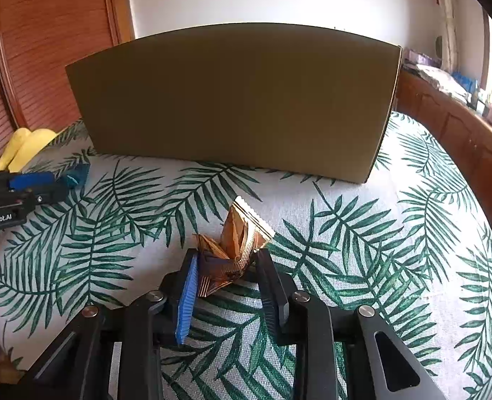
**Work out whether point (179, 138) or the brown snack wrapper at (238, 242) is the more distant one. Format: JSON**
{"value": "point (179, 138)"}

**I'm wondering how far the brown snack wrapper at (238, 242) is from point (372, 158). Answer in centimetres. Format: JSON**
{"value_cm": 12.7}

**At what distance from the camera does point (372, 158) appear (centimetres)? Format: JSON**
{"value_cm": 15.4}

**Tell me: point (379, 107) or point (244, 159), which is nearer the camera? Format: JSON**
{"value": "point (379, 107)"}

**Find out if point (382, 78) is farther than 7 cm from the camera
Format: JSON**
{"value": true}

